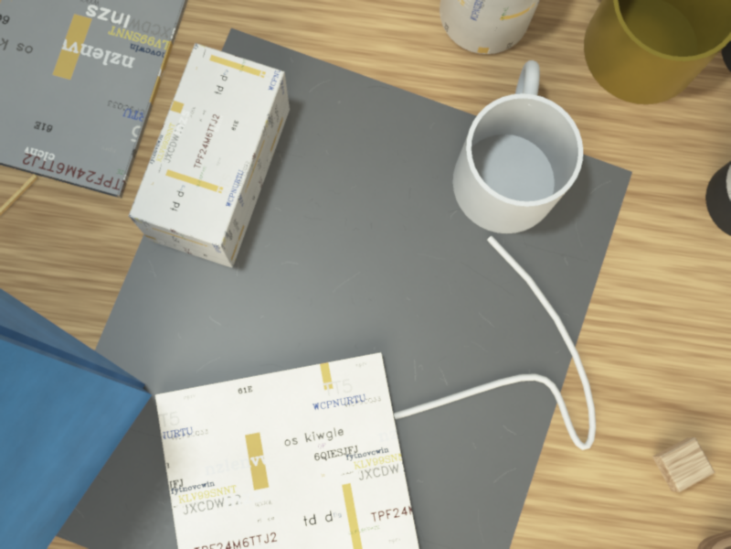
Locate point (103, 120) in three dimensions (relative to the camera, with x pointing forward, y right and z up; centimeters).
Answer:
(71.0, -18.9, 11.1)

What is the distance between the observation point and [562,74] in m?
0.736

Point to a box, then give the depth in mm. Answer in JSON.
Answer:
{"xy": [212, 156], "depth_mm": 641}

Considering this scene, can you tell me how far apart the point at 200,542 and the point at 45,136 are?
0.305 meters

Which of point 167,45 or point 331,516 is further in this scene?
point 167,45

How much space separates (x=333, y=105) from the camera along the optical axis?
726 millimetres

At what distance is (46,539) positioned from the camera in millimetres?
644

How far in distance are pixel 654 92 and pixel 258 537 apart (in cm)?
41.8

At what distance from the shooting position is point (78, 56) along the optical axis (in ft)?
2.357

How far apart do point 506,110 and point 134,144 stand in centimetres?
26.5

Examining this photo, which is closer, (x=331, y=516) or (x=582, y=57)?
(x=331, y=516)

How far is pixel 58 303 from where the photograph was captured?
69.4cm

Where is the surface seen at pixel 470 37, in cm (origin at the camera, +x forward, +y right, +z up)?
(71.2, 7.6, 17.0)

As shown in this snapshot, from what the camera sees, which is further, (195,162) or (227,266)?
(227,266)

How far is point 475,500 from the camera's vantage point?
0.676 m

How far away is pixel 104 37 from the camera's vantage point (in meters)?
0.722

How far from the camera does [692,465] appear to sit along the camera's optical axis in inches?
26.26

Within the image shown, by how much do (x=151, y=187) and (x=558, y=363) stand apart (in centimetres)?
30.5
